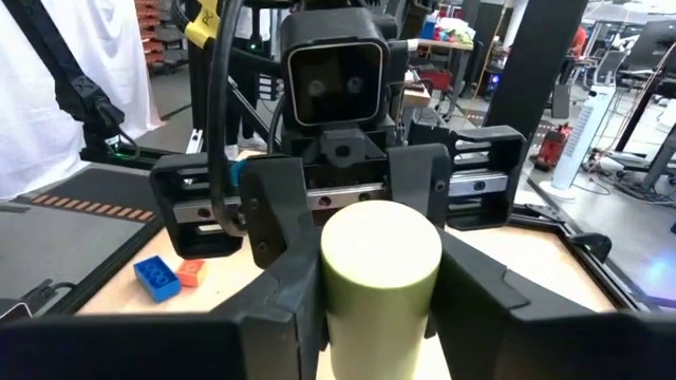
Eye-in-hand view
If the yellow-green cylinder at pixel x=381, y=241 stays put, which way does the blue block at pixel x=155, y=276 go to reach it, right or left?
Options: right | left
right
Would a 20 centimetres forward shift leave the gripper's fingertips beyond the blue block at pixel x=155, y=276?
Options: Yes | No
No
With respect to the camera, is the yellow-green cylinder at pixel x=381, y=241 moved farther or closer when it's brought to the blue block at pixel x=155, y=276?
Options: closer | farther
farther
